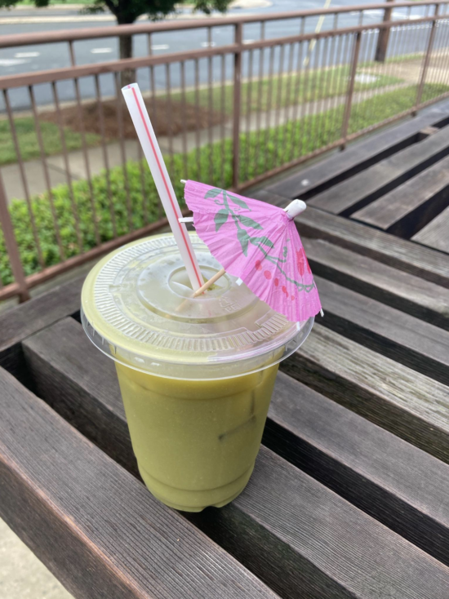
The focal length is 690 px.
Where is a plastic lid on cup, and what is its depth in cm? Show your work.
Location: (177, 320)
Edges: (82, 287), (295, 349)
Span in pixels = √((295 − 82)² + (349 − 287)²) = 222 px
Physical span ≈ 9.5 cm
Distance = focal length × physical span ÷ span in pixels = 690 × 9.5 ÷ 222 = 29.5 cm
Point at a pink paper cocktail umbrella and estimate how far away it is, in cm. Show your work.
Location: (256, 248)
Edges: (191, 181), (318, 312)
Span in pixels = √((318 − 191)² + (312 − 181)²) = 182 px
Physical span ≈ 7.1 cm
Distance = focal length × physical span ÷ span in pixels = 690 × 7.1 ÷ 182 = 26.9 cm
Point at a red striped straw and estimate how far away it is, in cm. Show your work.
Location: (162, 179)
Edges: (128, 85), (198, 287)
Span in pixels = √((198 − 128)² + (287 − 85)²) = 214 px
Physical span ≈ 8.9 cm
Distance = focal length × physical span ÷ span in pixels = 690 × 8.9 ÷ 214 = 28.7 cm
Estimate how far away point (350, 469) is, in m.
0.372
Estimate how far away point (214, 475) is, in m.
0.330
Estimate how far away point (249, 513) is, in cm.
34.7
